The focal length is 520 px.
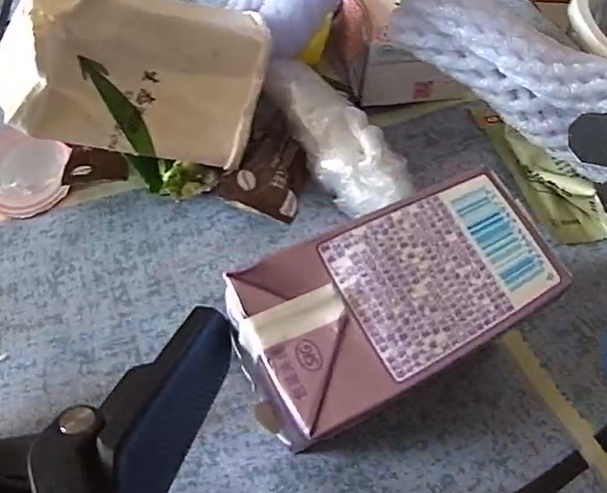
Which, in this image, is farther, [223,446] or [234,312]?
[223,446]

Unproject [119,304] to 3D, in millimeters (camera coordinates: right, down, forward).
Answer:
(-59, 20, 160)

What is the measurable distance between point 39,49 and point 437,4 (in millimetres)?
126

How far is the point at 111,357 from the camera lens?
0.15 metres

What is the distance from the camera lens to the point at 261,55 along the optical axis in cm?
16.2

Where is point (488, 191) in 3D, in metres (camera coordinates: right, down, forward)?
(0.041, -0.012, 0.111)

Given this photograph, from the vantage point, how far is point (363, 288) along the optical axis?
4.08 inches

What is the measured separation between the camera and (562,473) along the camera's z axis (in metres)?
0.12

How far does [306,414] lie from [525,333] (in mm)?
92

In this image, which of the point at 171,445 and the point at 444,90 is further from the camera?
the point at 444,90

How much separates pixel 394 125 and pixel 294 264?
127mm

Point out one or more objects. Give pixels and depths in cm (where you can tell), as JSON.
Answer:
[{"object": "pink lid", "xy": [19, 171], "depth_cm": 18.7}, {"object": "clear plastic bag", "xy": [349, 137]}, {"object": "purple milk carton", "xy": [416, 290], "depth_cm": 10.4}, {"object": "flat green wrapper", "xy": [552, 180], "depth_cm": 18.1}, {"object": "cream paper bag", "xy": [137, 69], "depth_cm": 15.4}]

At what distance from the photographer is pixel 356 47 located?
0.678 feet

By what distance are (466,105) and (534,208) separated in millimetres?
67

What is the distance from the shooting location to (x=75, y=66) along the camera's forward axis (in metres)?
0.15

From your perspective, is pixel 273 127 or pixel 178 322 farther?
pixel 273 127

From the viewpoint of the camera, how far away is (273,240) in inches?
6.91

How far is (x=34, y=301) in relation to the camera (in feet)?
0.52
